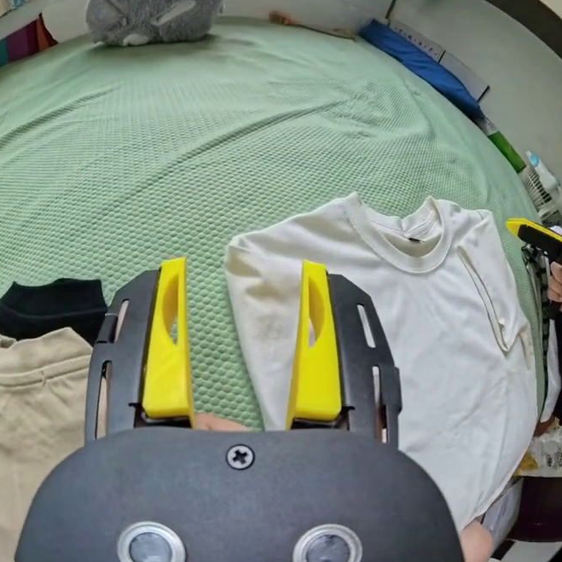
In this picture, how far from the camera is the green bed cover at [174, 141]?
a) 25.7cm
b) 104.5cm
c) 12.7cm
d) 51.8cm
a
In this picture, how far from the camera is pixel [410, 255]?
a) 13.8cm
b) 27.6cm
b
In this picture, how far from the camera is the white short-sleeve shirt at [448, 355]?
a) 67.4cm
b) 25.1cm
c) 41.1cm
b
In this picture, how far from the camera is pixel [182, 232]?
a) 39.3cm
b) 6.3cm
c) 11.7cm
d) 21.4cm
d
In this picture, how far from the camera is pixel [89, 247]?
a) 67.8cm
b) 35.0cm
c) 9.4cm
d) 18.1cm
d
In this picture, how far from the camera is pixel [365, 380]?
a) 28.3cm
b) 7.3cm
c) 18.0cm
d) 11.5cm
b
